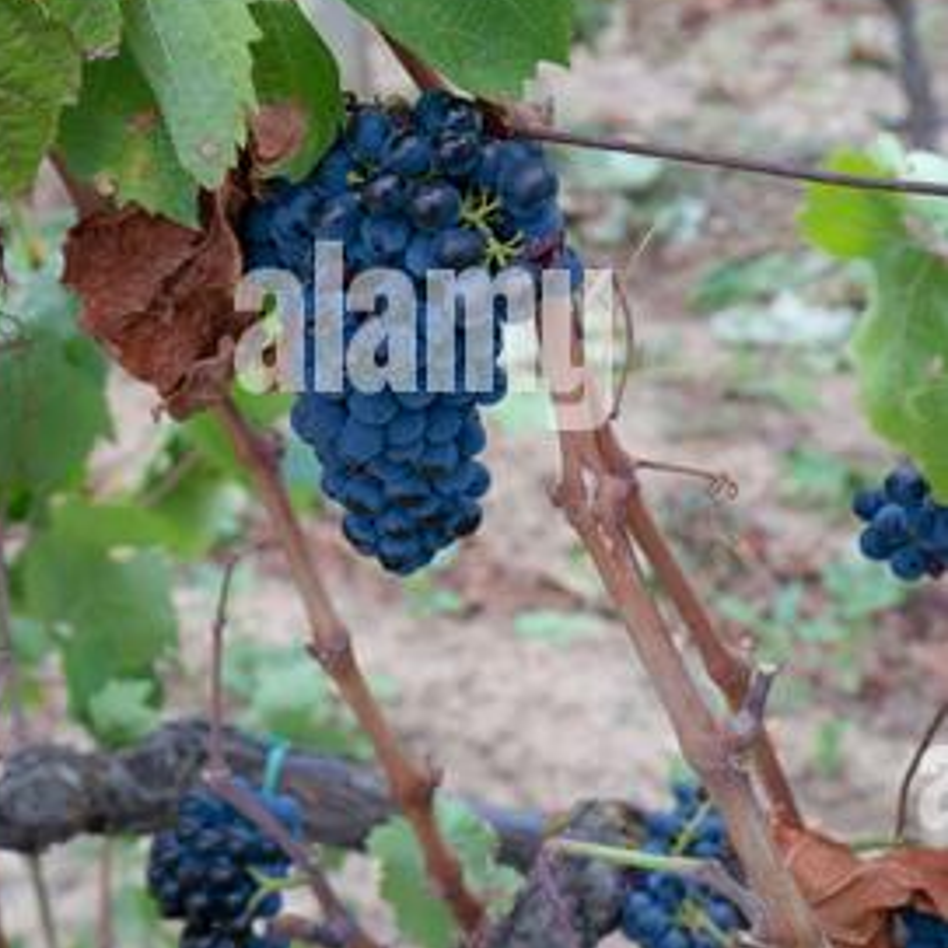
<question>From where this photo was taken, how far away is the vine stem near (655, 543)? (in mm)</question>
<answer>1265 millimetres</answer>
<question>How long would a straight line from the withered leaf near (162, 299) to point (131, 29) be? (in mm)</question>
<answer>122 millimetres</answer>
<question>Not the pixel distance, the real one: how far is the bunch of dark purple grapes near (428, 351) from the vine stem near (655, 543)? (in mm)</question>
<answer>170 millimetres</answer>
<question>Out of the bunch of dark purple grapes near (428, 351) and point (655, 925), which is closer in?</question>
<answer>The bunch of dark purple grapes near (428, 351)</answer>
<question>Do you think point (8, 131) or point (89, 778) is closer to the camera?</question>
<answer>Point (8, 131)</answer>
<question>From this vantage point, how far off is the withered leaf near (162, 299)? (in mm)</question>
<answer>1166 millimetres</answer>
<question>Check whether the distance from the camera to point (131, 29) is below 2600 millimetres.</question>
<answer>Yep</answer>
